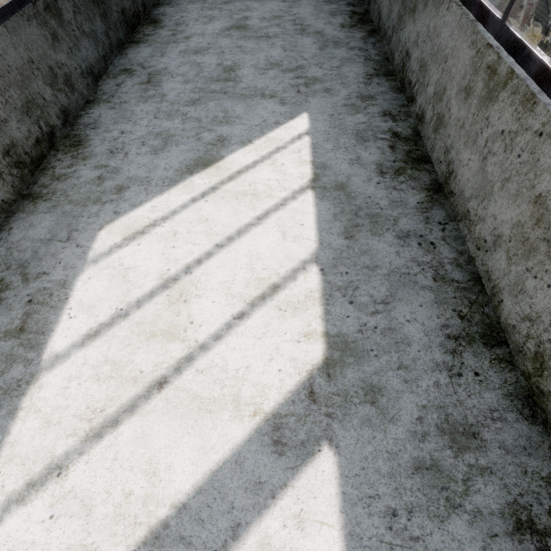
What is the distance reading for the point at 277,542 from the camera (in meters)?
1.16

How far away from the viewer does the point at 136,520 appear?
1.21m

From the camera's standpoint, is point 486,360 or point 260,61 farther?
point 260,61

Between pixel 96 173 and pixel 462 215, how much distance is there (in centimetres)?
293

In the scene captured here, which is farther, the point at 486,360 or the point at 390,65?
the point at 390,65

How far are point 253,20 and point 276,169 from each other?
3.36m

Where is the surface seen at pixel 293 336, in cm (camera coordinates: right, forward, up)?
(10, 162, -35)

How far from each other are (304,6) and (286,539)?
242 inches

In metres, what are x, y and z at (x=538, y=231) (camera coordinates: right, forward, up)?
(1.27, 1.38, 0.21)

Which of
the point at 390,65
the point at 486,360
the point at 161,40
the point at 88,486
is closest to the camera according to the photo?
the point at 88,486

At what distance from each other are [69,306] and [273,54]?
12.1 feet

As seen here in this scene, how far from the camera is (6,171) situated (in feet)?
7.30

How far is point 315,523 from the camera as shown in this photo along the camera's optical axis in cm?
119

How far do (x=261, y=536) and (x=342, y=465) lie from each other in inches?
17.2

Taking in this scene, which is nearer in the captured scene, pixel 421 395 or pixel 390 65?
pixel 421 395

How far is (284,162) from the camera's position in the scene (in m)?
2.44

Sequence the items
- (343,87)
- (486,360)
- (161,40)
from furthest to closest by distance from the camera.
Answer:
(161,40) > (343,87) > (486,360)

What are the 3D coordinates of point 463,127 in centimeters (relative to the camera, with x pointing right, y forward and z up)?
(129, 196, 102)

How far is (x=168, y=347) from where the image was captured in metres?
1.61

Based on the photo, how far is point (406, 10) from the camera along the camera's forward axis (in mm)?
2883

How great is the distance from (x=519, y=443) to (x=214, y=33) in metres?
5.34

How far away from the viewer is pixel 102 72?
341 cm

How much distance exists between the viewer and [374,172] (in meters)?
2.33
